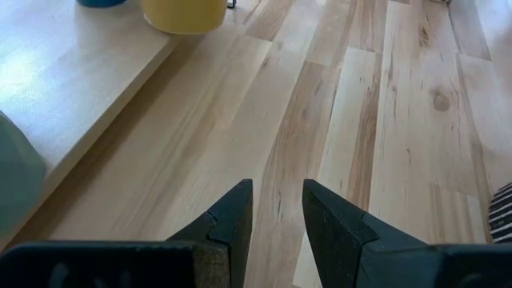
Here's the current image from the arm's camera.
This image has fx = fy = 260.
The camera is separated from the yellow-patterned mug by 0.220 m.
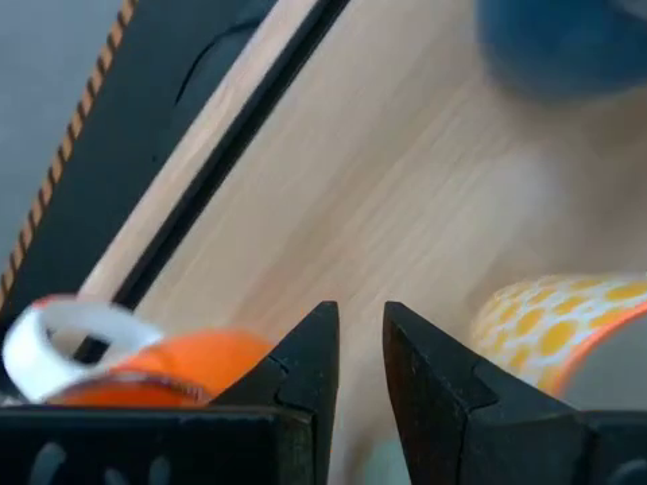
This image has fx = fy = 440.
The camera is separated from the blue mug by 0.122 m.
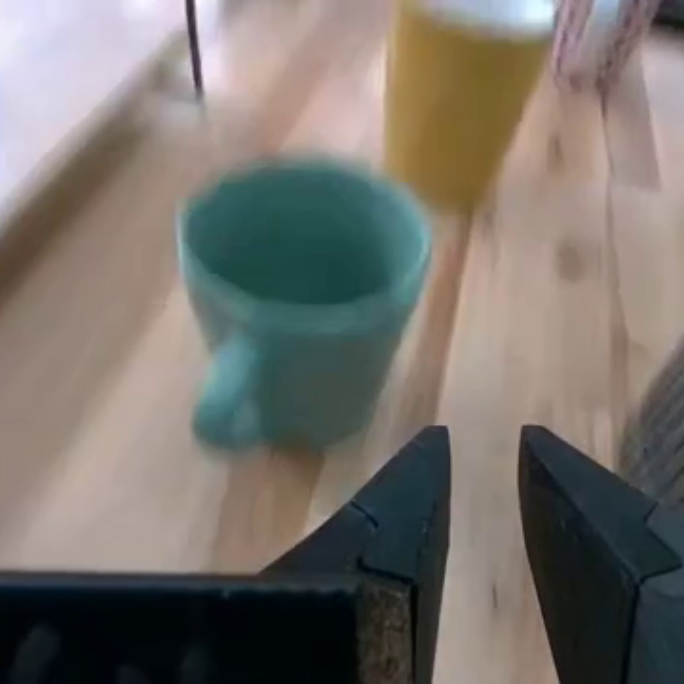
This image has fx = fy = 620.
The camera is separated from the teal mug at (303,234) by 0.258 m.
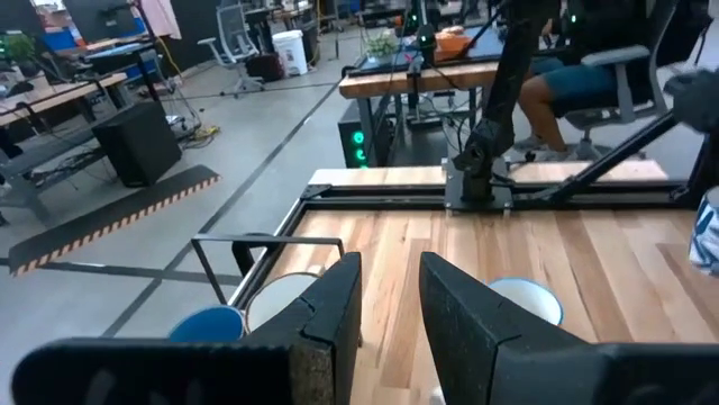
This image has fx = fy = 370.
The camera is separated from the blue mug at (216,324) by 0.396 m.
